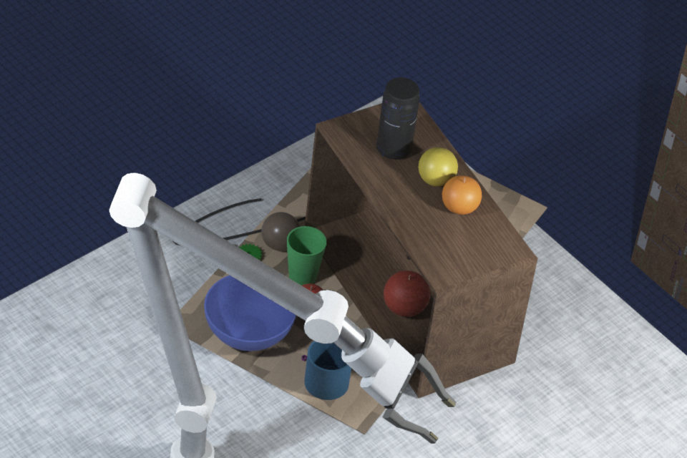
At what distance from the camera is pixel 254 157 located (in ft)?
18.913

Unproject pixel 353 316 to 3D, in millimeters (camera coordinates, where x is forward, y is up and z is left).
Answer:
(4267, -154, -18)

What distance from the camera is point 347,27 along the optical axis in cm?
610.4

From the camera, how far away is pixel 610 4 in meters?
6.250

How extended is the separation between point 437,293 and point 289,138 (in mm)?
1911

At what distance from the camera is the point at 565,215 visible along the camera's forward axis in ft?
18.780

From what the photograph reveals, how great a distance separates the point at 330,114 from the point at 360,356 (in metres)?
2.259

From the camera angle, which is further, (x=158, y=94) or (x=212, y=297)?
(x=158, y=94)

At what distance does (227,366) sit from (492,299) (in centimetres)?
47.9

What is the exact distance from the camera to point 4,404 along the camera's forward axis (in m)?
4.070

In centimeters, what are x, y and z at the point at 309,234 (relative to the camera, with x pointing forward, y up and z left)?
(428.2, -0.9, 6.0)

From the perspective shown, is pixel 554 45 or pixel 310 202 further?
pixel 554 45

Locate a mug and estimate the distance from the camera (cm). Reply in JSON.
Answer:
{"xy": [326, 371], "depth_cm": 408.0}

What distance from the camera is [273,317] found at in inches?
166.76

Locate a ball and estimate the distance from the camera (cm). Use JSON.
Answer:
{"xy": [437, 166], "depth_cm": 407.3}

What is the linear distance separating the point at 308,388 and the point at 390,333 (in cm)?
19.7

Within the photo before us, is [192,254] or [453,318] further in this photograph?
[192,254]

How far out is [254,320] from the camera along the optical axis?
423.5 centimetres

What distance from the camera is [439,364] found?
13.488ft
